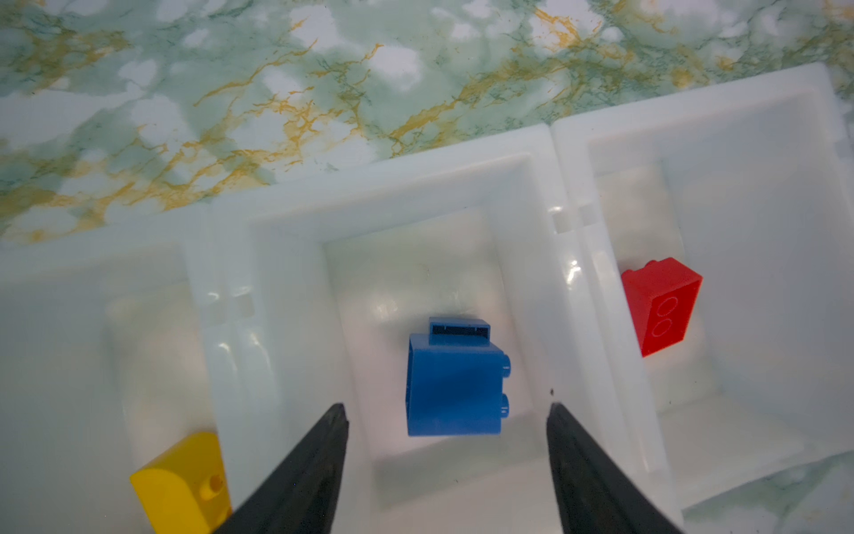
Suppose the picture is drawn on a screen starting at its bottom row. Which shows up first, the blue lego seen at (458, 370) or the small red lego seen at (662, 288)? the blue lego
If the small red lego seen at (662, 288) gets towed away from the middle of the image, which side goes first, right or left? right
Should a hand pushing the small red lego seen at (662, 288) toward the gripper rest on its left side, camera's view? no
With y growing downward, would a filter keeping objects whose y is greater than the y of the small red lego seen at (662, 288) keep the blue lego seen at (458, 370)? yes
